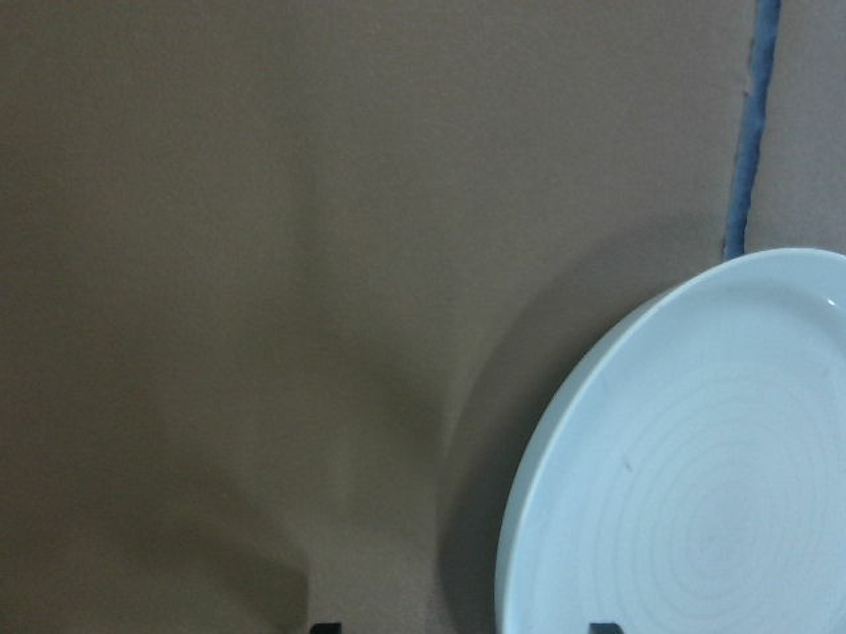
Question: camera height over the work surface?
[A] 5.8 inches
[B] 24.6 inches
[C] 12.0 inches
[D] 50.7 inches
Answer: [A] 5.8 inches

